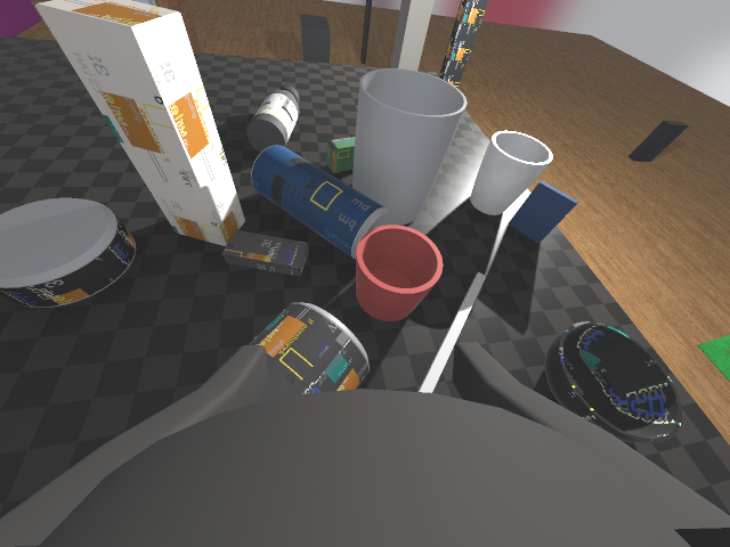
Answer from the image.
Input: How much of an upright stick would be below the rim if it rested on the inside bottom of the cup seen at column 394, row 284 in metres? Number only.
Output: 0.05
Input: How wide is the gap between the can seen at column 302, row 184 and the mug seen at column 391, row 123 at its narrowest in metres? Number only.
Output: 0.01
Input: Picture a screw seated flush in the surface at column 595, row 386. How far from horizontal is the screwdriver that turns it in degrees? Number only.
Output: 90
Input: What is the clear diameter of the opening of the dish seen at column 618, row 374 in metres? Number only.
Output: 0.08
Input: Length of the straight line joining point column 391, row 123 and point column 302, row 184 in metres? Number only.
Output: 0.09
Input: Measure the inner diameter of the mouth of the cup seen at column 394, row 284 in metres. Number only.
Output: 0.06
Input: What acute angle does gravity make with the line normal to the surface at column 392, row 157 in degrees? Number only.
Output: 89
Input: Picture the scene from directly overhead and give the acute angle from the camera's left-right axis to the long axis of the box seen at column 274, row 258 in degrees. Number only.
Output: 7
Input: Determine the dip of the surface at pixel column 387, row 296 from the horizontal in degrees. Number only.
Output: 86
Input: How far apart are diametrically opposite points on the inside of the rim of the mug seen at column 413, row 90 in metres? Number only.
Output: 0.08
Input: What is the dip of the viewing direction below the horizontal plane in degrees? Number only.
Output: 54
